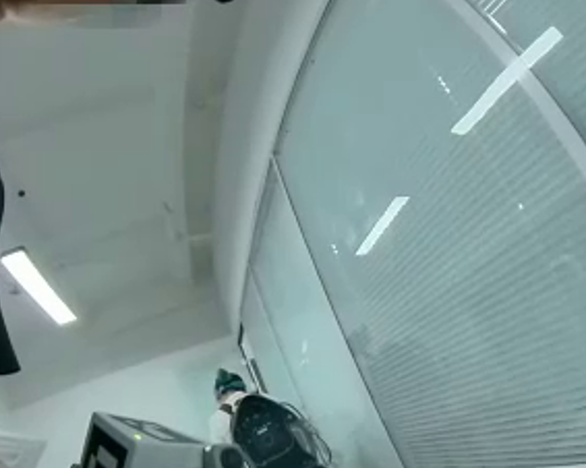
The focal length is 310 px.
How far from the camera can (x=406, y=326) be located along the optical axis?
0.879m

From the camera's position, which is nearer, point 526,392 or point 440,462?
point 526,392

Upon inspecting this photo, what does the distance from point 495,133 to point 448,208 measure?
8.18 inches

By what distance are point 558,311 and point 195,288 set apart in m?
4.256

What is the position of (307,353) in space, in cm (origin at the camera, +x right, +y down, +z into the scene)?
(5.3, 63.4, 166.1)

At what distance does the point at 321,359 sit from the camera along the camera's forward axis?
1.490m

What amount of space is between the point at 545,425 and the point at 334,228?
981 millimetres

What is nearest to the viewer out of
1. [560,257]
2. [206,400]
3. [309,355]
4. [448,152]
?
[560,257]

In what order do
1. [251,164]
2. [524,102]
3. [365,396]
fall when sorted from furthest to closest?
[251,164] > [365,396] > [524,102]

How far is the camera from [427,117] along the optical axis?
770mm

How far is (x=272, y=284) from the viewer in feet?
6.690

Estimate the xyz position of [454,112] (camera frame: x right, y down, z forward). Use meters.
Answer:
(0.346, -0.305, 0.688)

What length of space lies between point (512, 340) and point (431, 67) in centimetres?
70.4

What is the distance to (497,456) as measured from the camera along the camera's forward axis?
0.541 m

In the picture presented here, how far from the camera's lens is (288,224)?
1657 millimetres

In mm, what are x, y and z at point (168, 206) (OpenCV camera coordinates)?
(-1169, -291, 3219)

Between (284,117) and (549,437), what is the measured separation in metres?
1.639

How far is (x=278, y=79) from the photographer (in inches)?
63.37

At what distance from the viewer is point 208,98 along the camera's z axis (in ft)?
8.327

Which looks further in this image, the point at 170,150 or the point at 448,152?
the point at 170,150

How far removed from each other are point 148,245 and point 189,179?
0.933m

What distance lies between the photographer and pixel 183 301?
4140 millimetres

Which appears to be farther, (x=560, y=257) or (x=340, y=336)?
(x=340, y=336)
